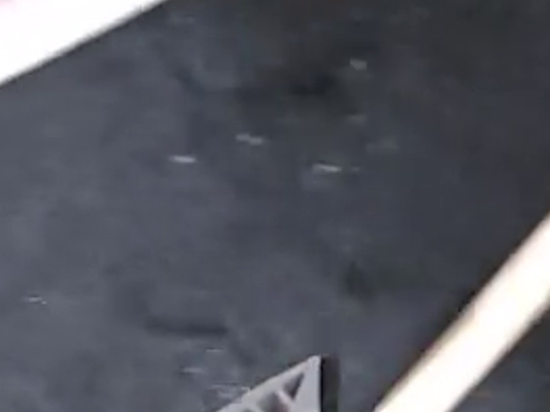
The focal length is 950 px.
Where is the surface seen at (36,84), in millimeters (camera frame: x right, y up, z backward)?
(-36, 18, -150)

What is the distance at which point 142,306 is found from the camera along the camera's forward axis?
149mm

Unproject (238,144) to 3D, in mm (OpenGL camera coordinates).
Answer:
(-5, 9, -140)

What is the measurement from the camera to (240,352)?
0.145m

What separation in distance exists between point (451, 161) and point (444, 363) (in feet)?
0.096

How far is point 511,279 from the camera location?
0.425 feet

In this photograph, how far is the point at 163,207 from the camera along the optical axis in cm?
14.6

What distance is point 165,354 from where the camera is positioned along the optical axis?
5.86 inches

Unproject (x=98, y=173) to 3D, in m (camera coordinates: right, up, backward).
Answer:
(-0.026, 0.005, -0.148)

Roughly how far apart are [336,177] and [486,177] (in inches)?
0.85

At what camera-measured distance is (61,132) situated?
0.149m

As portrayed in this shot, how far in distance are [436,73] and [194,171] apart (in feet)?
0.128

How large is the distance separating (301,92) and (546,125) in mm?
35

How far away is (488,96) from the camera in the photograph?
12.7cm

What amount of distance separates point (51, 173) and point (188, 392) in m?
0.040

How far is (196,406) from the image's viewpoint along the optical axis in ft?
0.487

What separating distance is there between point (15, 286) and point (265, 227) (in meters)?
0.043

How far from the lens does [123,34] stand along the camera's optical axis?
5.67 inches
